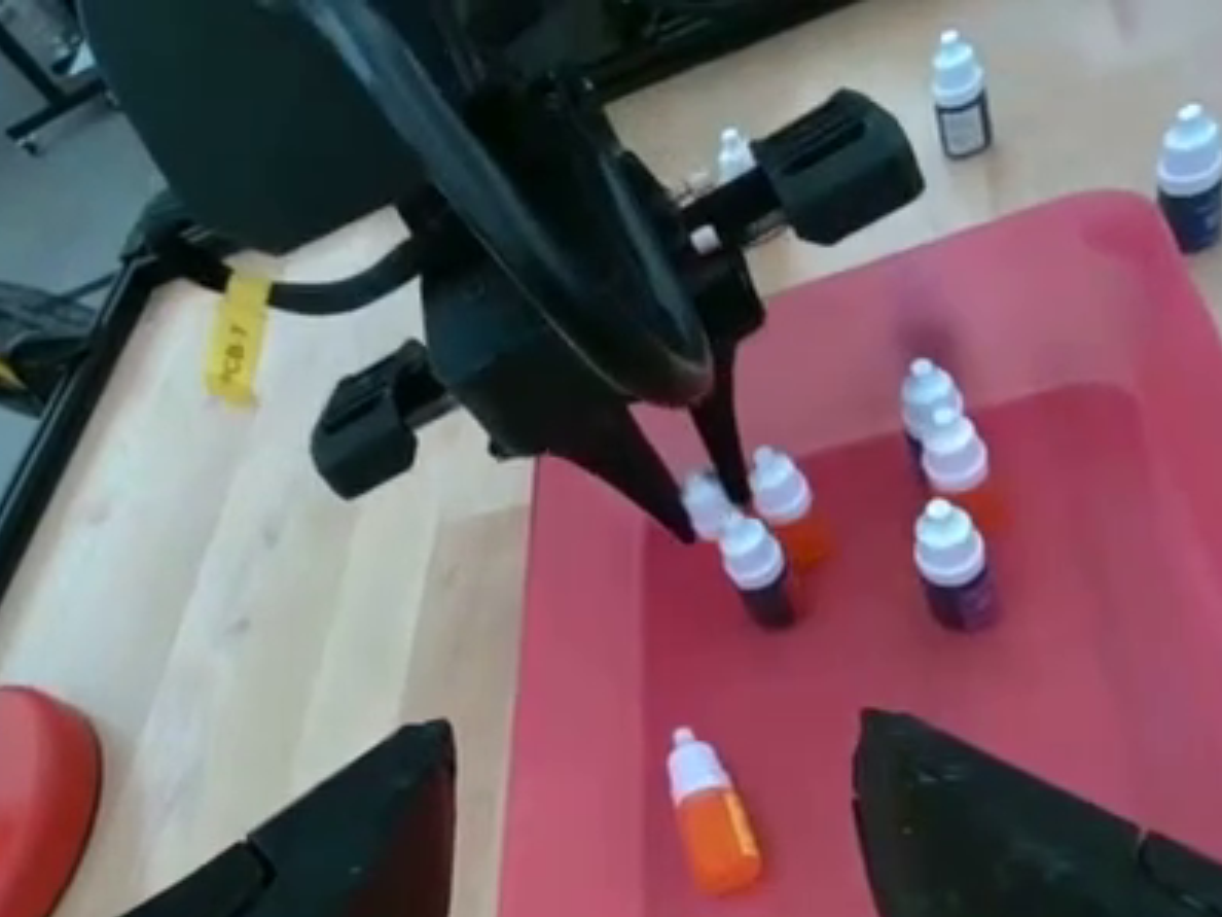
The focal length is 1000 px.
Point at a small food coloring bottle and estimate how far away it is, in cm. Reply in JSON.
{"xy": [714, 822], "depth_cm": 28.5}
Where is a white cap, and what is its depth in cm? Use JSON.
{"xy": [948, 538], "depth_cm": 27.2}
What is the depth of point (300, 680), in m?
0.42
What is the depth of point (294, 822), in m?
0.08
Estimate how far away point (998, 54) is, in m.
0.46
